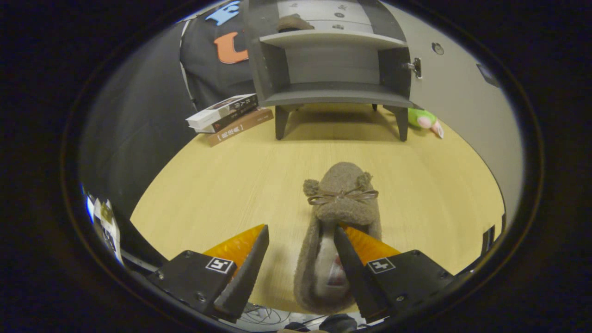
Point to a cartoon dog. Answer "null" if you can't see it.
null
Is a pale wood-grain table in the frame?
Yes
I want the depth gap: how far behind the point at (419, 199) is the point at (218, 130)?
Around 0.248 m deeper.
